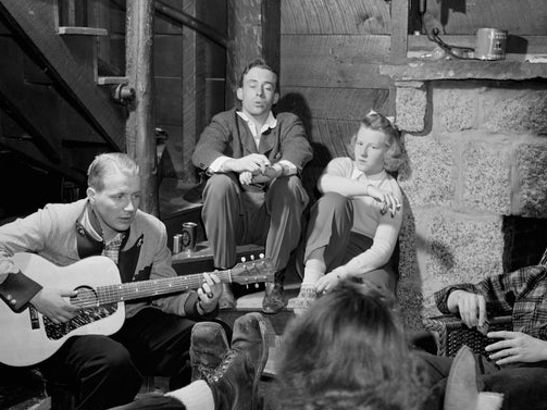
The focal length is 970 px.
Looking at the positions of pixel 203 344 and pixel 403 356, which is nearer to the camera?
pixel 403 356

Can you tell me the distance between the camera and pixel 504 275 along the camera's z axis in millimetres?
3351

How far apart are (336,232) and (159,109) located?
6.77ft

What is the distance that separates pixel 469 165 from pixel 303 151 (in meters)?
0.73

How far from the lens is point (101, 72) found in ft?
15.8

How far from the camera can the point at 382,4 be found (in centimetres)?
473

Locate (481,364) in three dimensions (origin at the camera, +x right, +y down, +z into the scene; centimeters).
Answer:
(67, 51, 312)

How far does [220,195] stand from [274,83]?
74cm

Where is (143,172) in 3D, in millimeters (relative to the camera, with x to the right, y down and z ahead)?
(-607, -152, 4502)

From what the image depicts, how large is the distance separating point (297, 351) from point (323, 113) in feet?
10.2

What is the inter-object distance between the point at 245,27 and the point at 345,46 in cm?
51

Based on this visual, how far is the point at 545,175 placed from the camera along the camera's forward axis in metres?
4.10

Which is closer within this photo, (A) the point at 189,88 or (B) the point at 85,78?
(B) the point at 85,78

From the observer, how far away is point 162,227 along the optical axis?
3.59 metres

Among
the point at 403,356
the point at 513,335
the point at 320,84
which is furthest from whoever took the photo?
the point at 320,84

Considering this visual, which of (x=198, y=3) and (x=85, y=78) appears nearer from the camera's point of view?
(x=85, y=78)

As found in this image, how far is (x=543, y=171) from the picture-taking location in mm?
4098

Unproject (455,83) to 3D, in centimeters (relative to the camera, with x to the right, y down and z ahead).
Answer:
(79, -53, 423)

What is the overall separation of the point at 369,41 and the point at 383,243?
1191mm

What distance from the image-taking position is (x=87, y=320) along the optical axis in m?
3.36

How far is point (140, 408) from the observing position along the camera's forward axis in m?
2.51

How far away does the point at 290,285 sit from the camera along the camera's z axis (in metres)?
4.46

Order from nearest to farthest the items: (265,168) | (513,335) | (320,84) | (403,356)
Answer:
(403,356) → (513,335) → (265,168) → (320,84)
